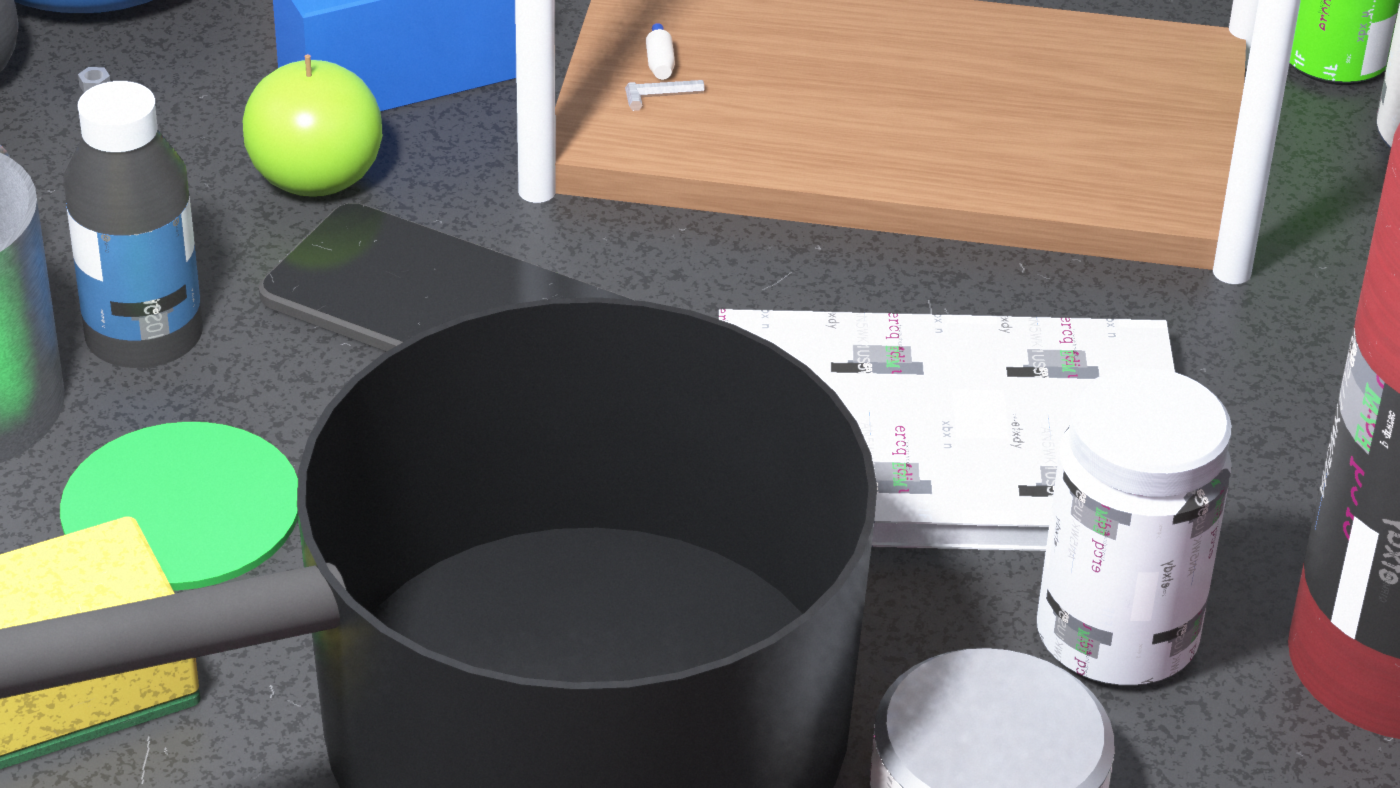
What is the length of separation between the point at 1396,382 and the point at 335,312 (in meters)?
0.465

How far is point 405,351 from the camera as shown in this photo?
1117 mm

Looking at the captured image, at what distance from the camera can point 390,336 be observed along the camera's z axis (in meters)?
1.288

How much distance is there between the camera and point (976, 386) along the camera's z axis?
1264 mm

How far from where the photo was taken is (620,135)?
1386 millimetres

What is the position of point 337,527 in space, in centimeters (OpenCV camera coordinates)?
(-13.1, 4.8, 111.7)

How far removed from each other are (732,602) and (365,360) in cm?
20.9

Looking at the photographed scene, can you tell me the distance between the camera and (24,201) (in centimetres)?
122.2

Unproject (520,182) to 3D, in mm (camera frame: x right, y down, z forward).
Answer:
(-80, -94, 1372)

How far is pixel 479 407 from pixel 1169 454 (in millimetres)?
258

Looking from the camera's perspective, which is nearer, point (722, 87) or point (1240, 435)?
point (1240, 435)

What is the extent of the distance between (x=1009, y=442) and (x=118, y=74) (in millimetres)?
475

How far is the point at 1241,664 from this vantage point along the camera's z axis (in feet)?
3.826

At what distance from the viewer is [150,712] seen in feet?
3.697

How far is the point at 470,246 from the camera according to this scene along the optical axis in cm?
133.5

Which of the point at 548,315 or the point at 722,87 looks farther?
the point at 722,87

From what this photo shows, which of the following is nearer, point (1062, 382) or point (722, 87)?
point (1062, 382)
